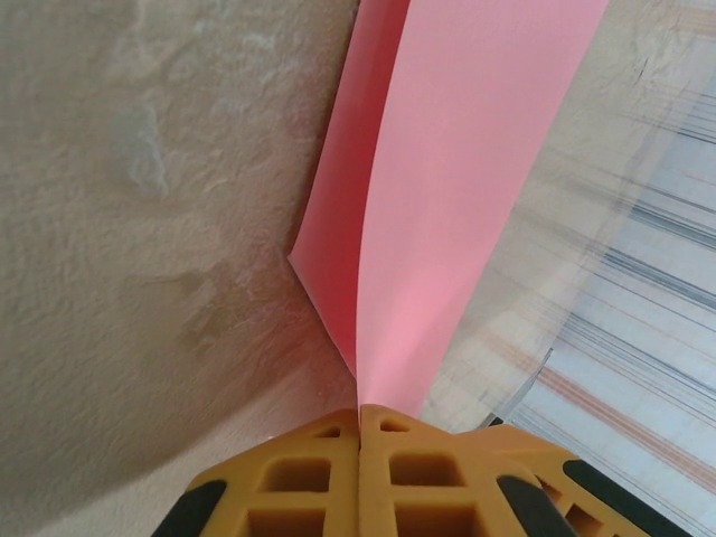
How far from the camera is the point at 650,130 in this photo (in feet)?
1.09

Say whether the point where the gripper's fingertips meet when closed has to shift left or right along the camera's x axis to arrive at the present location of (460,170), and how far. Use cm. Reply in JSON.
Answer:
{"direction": "right", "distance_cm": 2.6}

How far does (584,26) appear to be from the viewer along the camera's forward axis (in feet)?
0.43

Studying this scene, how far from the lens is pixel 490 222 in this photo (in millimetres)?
149

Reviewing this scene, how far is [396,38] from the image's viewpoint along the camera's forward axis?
69mm

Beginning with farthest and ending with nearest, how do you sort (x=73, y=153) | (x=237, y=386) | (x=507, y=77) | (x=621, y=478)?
1. (x=621, y=478)
2. (x=507, y=77)
3. (x=237, y=386)
4. (x=73, y=153)

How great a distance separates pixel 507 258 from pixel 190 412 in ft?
0.52

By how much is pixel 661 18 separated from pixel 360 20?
0.20 m

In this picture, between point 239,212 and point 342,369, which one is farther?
point 342,369

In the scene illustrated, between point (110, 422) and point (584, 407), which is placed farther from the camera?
point (584, 407)

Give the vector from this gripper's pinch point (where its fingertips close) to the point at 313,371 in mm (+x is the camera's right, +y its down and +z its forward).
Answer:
(-11, -8, 16)

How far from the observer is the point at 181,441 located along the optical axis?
0.08m

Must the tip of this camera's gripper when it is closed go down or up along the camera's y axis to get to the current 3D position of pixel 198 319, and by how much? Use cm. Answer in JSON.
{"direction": "up", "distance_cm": 2.6}

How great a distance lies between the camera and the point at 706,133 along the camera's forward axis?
51.4 centimetres

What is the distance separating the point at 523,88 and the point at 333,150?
73 millimetres

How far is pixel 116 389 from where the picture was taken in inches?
2.53

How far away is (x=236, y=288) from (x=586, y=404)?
0.76 metres

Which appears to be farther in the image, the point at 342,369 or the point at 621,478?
the point at 621,478

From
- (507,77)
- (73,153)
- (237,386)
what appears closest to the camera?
(73,153)

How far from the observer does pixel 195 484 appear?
0.06m

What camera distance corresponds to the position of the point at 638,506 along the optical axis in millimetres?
108

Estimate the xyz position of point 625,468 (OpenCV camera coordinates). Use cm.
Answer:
(42.6, 31.6, 67.4)

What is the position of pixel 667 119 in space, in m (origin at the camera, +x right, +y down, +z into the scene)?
(0.271, -0.127, 0.373)

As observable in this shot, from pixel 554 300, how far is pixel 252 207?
0.40 metres

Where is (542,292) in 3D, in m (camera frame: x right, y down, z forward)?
(0.141, 0.020, 0.325)

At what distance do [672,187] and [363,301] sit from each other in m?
0.61

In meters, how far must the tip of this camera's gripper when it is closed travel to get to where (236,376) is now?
0.03
